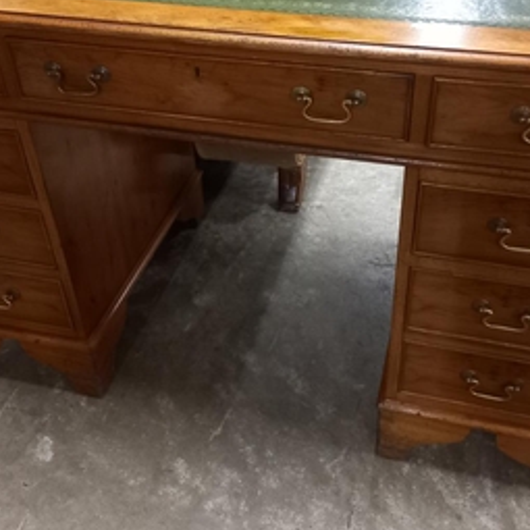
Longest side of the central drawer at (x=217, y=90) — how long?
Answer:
51 centimetres.
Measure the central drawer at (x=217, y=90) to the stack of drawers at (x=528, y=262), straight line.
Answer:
47 centimetres.
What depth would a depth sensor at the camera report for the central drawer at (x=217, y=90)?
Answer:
129 centimetres.
